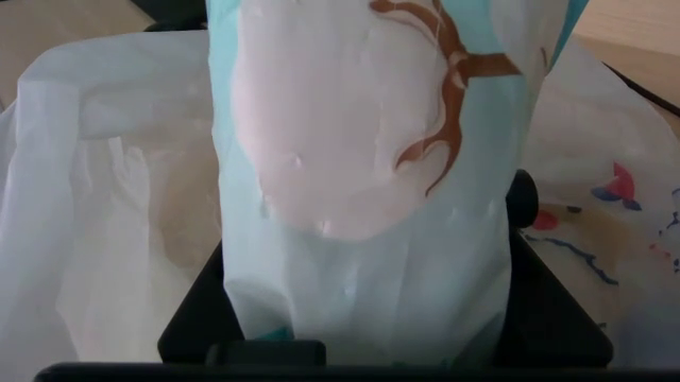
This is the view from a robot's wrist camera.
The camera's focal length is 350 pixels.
Question: how far away is the spot at pixel x=658, y=57 from the camera in this shot
No need to be exact. Write numbers in words.
Answer: twenty-six centimetres

Question: Need to know the nearer one: the spot at pixel x=23, y=53 or the spot at pixel x=678, y=83.
Answer: the spot at pixel x=678, y=83

Question: Camera-to-spot at pixel x=618, y=49 range? No need to be exact. Write numbers in words.
Answer: twenty-eight centimetres

Question: Now find how far the spot at pixel x=615, y=53 is from the spot at pixel x=63, y=33. No need to be exact. Write numbers in words.
Answer: fifty centimetres

Question: Where along the depth axis is the spot at pixel x=599, y=34, counting from the camera? No need to be exact. Write numbers in words.
Answer: thirty centimetres

Question: The spot at pixel x=63, y=33 is how far from the camera? No need to be exact. Write numbers in words.
Answer: thirty-four centimetres

Question: Find the distance between the spot at pixel x=615, y=53 and the camera. No need to be exact. Write numbers in words.
Answer: twenty-eight centimetres

